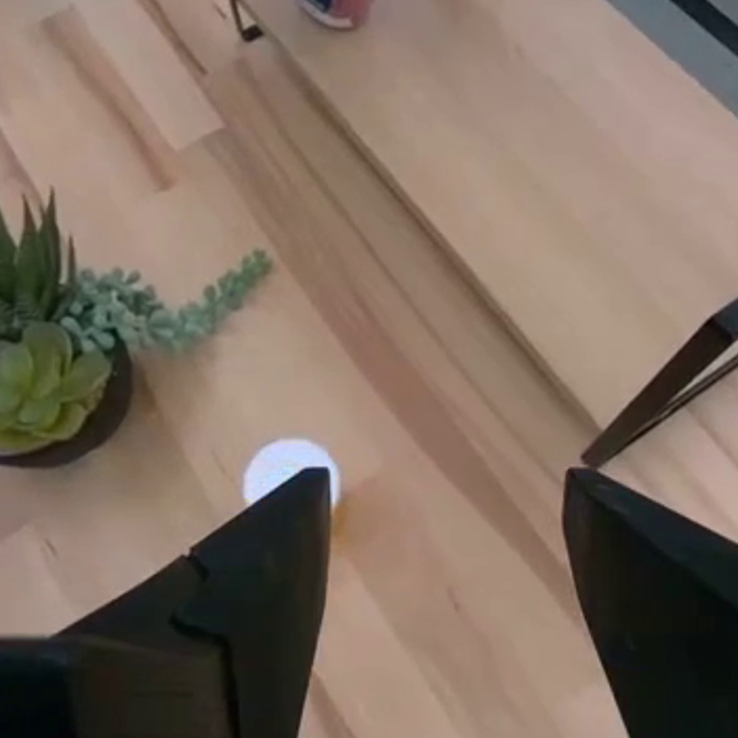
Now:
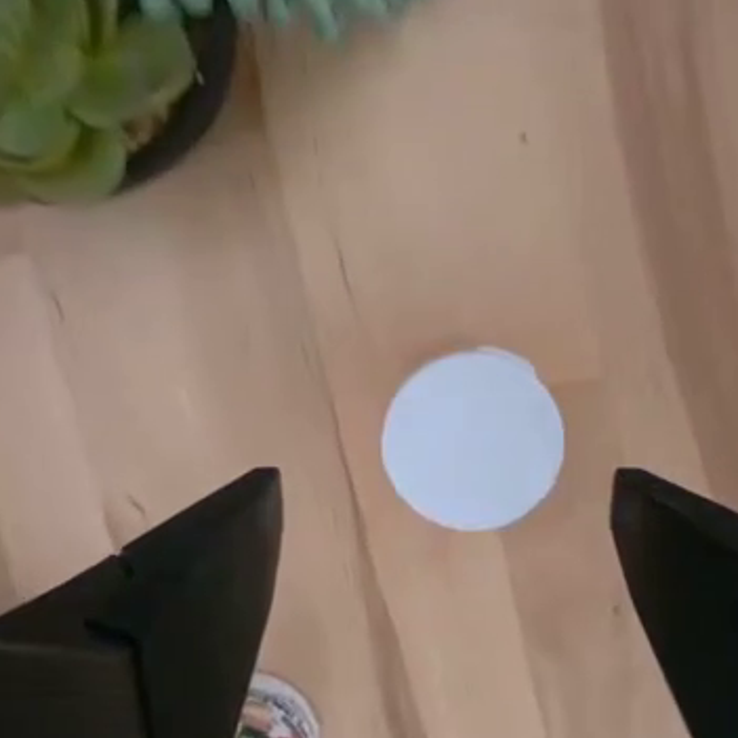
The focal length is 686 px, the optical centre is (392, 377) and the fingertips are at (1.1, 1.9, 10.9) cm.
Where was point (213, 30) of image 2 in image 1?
[117, 353]
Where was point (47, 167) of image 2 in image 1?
[47, 425]
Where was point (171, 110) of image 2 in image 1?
[103, 391]
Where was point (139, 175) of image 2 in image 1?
[94, 437]
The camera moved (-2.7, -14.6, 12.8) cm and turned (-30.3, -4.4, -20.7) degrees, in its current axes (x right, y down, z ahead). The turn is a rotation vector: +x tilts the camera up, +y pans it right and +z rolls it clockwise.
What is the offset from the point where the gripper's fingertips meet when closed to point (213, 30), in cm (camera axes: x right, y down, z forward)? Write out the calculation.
Match in image 1: (117, 353)
Lens distortion: small
Without the rotation = (117, 353) rotated by (30.3, 4.4, 20.7) degrees = (228, -157)
Shift in y = -157 - 30 = -187 px
Pixels from centre = -157 - 377 = -534 px
Depth = (focal length × move down - pixels from centre × move ahead) / shift = (686 × (-14.6) - (-534) × 12.8) / (-187) = (-10015.6 - (-6835.2)) / (-187) = -3180.4 / (-187) = 17.0 cm
Right of the camera = (x - centre x) × depth / focal length = (213 - 392) × 17.0 / 686 = -4.4 cm
Down from the camera = (y - centre y) × depth / focal length = (30 - 377) × 17.0 / 686 = -8.6 cm
Offset = (right, down, depth) - fingertips = (-4.4, -8.6, 17.0) - (1.1, 1.9, 10.9) = (-5.5, -10.5, 6.1) cm
If I closed now, would that point be between the fingertips? no
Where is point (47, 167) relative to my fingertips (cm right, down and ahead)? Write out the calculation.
Match in image 1: (47, 425)
Lens distortion: small
Without the rotation = (47, 425) rotated by (30.3, 4.4, 20.7) degrees = (138, -89)
Shift in y = -89 - 167 = -256 px
Pixels from centre = -89 - 377 = -466 px
Depth = (focal length × move down - pixels from centre × move ahead) / shift = (686 × (-14.6) - (-466) × 12.8) / (-256) = (-10015.6 - (-5964.8)) / (-256) = -4050.8 / (-256) = 15.8 cm
Right of the camera = (x - centre x) × depth / focal length = (47 - 392) × 15.8 / 686 = -7.9 cm
Down from the camera = (y - centre y) × depth / focal length = (167 - 377) × 15.8 / 686 = -4.8 cm
Offset = (right, down, depth) - fingertips = (-7.9, -4.8, 15.8) - (1.1, 1.9, 10.9) = (-9.0, -6.7, 4.9) cm
If I closed now, would that point be between the fingertips? no
